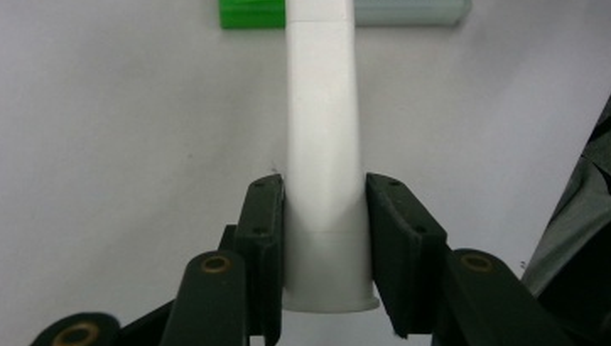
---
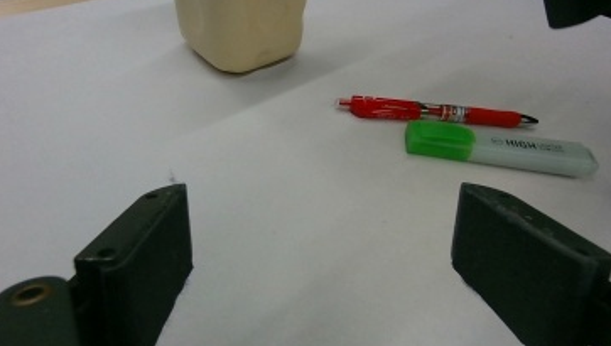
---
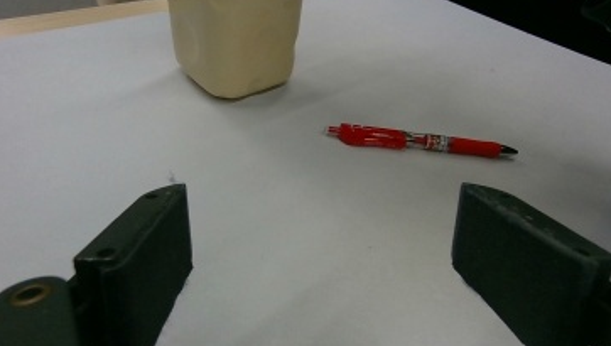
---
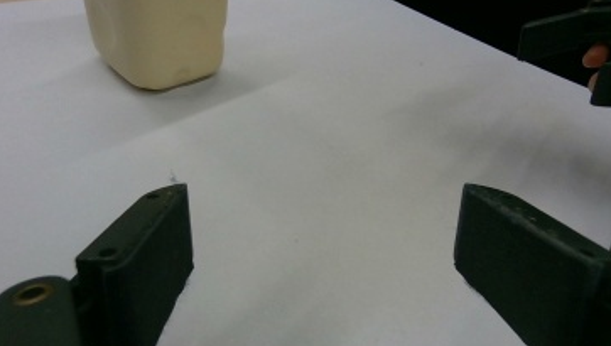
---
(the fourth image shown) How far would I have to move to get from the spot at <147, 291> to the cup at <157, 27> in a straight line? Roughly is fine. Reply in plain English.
The cup at <157, 27> lies at a distance from the spot at <147, 291> of about 218mm.
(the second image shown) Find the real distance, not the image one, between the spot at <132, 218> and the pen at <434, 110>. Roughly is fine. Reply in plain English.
The Euclidean distance from the spot at <132, 218> to the pen at <434, 110> measures 239mm.
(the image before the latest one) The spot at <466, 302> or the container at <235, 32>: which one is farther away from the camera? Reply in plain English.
Of the spot at <466, 302> and the container at <235, 32>, the more distant from the viewpoint is the container at <235, 32>.
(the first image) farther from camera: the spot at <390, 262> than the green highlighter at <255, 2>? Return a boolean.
False
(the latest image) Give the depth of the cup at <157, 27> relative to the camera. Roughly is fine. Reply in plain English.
Measured from the camera, the cup at <157, 27> is 240mm away.
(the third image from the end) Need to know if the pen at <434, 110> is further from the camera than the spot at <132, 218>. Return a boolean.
True
